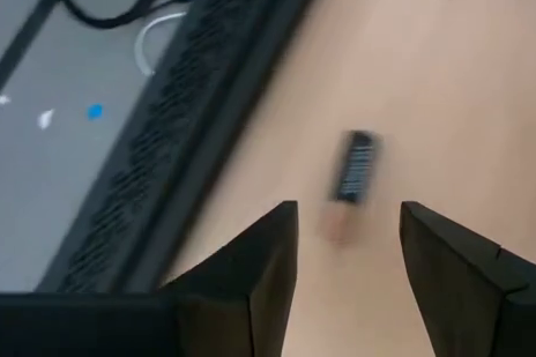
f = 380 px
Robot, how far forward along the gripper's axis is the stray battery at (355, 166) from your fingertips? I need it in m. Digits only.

0.043

